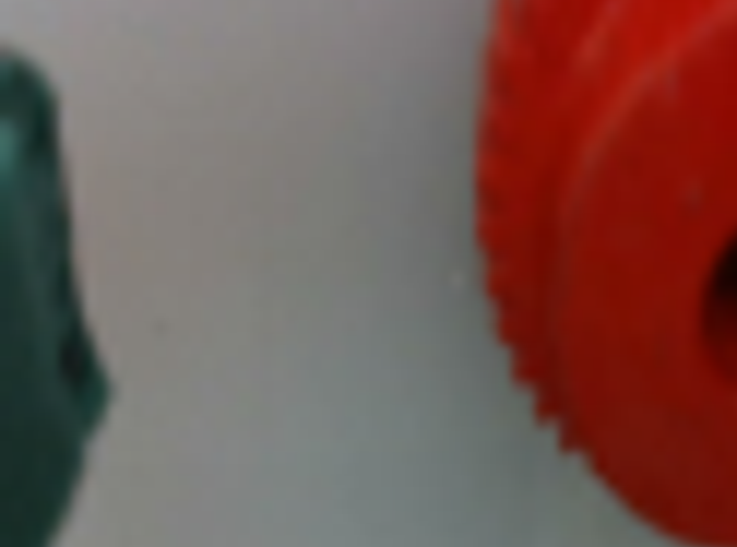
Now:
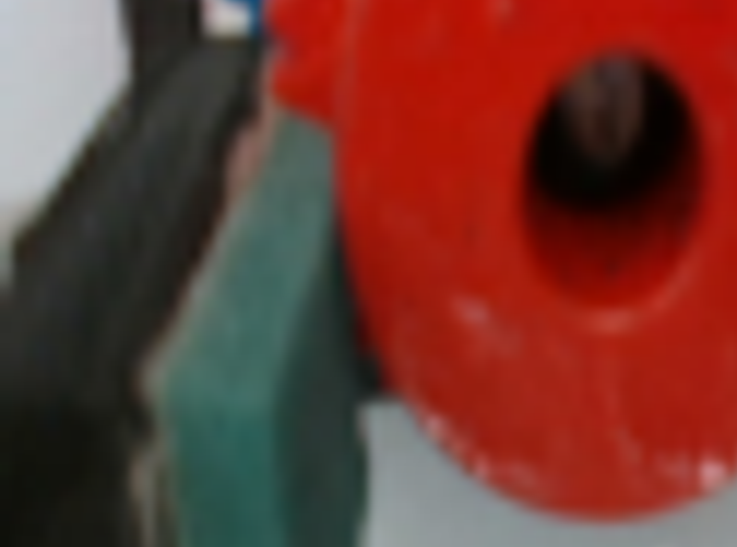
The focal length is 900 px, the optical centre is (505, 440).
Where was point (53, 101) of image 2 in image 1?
out of view
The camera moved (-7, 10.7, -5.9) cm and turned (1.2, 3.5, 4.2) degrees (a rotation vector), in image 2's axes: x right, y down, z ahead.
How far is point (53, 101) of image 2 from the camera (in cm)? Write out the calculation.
Same point in image 1: out of view, so can't triangulate
Depth ~ 27.6 cm
